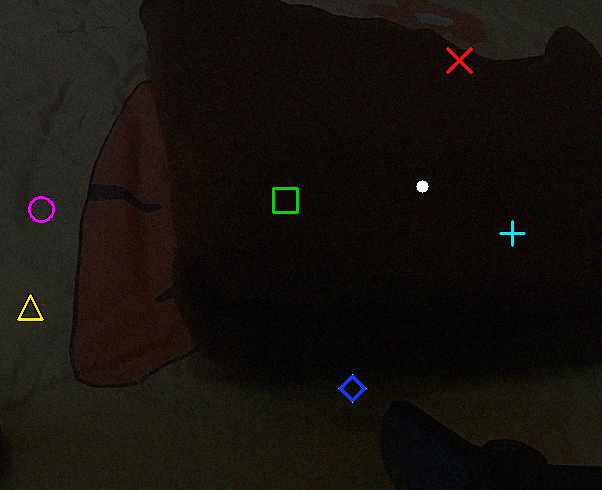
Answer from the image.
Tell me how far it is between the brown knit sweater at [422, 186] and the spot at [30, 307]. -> 4.8 inches
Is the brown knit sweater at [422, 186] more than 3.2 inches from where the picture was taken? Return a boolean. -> true
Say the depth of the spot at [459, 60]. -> 11.6 inches
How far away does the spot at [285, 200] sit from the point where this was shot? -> 6.1 inches
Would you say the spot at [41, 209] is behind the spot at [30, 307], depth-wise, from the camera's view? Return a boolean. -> true
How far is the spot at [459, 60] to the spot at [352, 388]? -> 8.0 inches
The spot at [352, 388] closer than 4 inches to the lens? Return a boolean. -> false
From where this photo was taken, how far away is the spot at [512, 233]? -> 6.6 inches
